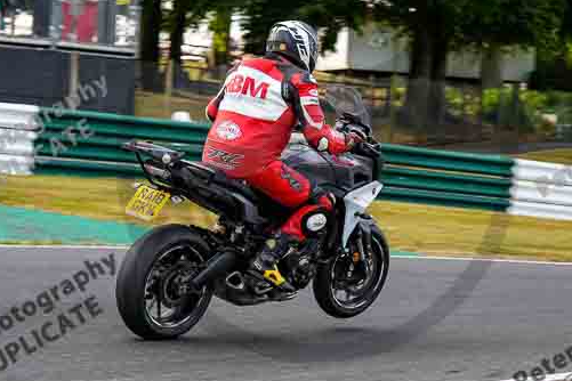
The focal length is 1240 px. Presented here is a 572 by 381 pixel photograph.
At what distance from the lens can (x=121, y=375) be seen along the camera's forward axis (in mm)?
6204

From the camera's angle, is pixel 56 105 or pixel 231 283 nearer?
pixel 231 283

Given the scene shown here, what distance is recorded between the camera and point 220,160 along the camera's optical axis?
7.36 metres

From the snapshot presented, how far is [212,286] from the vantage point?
23.8 ft

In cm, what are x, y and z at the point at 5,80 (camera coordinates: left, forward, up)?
(408, 1815, 160)

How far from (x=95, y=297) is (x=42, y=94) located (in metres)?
10.8

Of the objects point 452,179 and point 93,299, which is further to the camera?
point 452,179

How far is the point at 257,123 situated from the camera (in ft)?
24.1

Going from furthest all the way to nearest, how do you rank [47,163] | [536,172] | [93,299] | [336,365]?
[536,172], [47,163], [93,299], [336,365]

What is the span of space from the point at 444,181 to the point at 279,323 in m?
10.7

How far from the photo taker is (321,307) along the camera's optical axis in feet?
27.3

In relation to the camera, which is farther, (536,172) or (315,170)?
(536,172)

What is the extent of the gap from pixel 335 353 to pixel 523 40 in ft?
77.6

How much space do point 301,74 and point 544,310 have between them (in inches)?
130

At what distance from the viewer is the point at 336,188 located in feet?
26.0

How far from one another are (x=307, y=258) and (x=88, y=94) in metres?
12.0

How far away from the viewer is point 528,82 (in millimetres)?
56464

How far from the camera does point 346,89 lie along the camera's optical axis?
7.99 meters

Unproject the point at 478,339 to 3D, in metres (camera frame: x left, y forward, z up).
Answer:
(-1.25, 8.09, -0.97)

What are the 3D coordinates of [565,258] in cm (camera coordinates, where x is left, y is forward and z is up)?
(-324, 1437, -79)

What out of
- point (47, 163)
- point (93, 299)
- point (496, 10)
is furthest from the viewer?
point (496, 10)

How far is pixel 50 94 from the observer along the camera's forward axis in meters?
18.7

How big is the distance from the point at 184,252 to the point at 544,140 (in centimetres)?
2261
